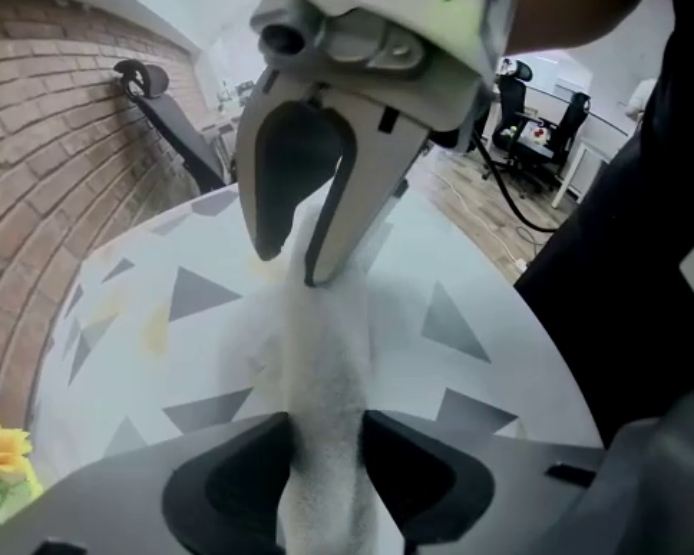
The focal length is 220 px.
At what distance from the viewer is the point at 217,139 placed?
1.025 metres

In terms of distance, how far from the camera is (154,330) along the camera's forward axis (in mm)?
163

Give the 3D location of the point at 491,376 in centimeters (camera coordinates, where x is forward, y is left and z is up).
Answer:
(13.4, -10.8, -6.9)

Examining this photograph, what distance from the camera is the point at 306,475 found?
77 mm

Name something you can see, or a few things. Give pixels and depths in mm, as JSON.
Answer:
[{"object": "white towel", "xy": [329, 369], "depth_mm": 107}]

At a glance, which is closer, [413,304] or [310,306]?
[310,306]

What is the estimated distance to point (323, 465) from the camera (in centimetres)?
8.0

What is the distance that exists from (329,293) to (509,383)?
14.9 cm

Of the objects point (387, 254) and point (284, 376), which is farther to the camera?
point (387, 254)

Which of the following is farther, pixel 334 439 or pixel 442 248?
pixel 442 248

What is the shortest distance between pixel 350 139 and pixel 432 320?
0.138 m

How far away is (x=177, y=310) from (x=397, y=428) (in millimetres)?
221

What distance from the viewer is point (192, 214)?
0.294 meters

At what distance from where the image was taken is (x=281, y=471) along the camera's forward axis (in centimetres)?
7.0

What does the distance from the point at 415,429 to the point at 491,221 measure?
181.3cm

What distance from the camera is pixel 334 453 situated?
0.083 metres

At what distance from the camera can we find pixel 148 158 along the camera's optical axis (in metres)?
0.577

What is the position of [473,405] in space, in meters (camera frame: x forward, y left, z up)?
(0.122, -0.089, -0.084)
